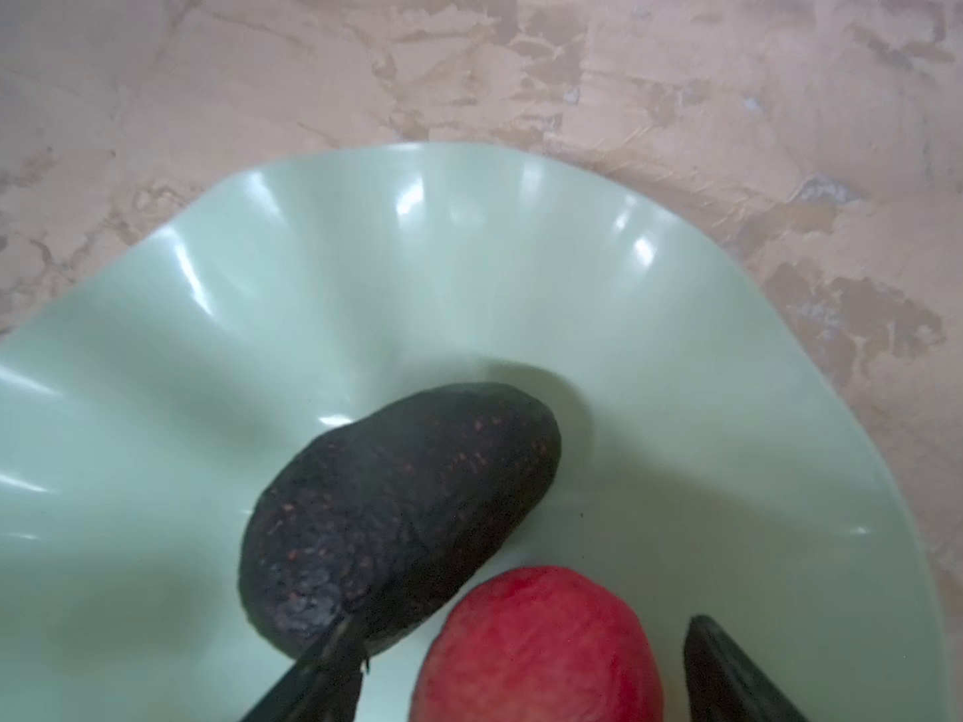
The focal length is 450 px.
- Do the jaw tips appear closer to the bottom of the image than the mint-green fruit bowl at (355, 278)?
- Yes.
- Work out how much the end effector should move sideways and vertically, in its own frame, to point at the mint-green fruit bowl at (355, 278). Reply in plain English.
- Aligning the claw with the mint-green fruit bowl at (355, 278) in gripper coordinates takes 2.0 inches to the left and 2.1 inches up.
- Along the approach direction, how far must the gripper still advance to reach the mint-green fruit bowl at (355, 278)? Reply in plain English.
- That'd be 3.1 inches.
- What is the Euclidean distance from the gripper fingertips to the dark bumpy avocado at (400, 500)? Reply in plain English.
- Roughly 1.7 inches.
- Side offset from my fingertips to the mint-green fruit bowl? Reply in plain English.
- For the mint-green fruit bowl: 2.0 inches to the left.
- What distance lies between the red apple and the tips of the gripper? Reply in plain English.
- Approximately 0.4 inches.
